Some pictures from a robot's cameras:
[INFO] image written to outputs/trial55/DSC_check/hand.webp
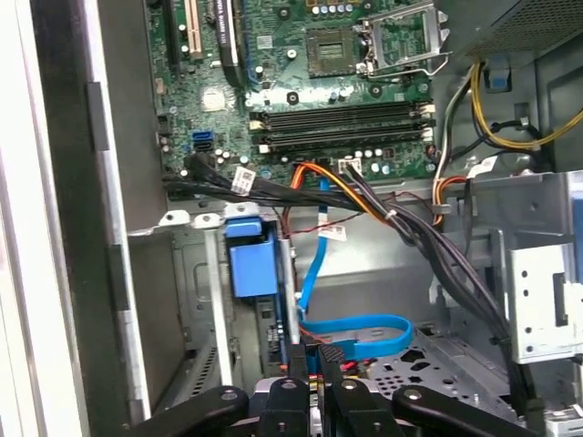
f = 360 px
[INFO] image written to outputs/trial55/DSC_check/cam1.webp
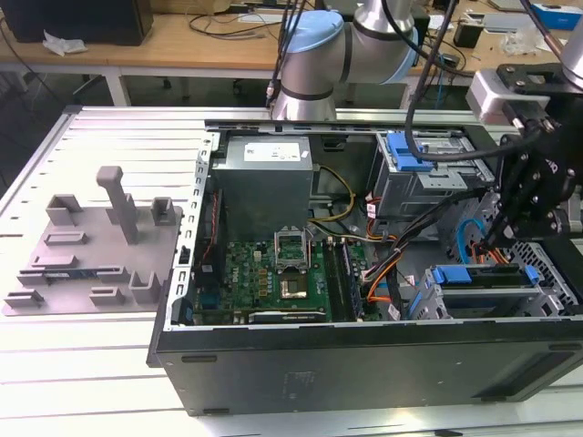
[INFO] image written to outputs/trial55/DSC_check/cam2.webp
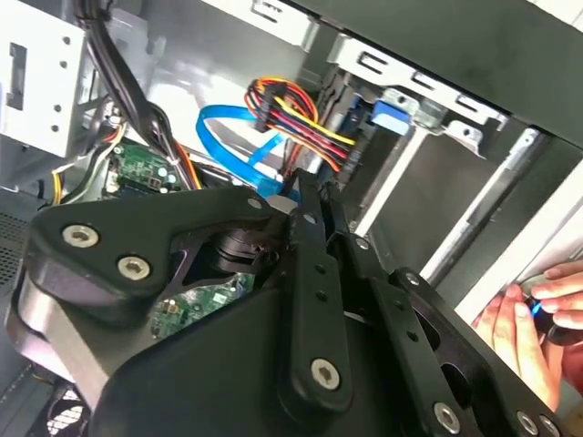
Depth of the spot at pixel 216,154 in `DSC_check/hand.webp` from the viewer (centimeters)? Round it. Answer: 31 centimeters
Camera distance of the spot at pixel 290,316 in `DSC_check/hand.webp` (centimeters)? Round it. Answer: 20 centimeters
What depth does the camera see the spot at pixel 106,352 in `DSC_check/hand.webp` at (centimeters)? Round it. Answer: 17 centimeters
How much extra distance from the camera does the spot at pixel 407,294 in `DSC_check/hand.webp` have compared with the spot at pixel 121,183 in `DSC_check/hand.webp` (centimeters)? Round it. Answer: 18 centimeters
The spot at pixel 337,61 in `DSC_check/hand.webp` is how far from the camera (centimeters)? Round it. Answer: 32 centimeters
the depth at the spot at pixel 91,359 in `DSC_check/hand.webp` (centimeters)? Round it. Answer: 17 centimeters
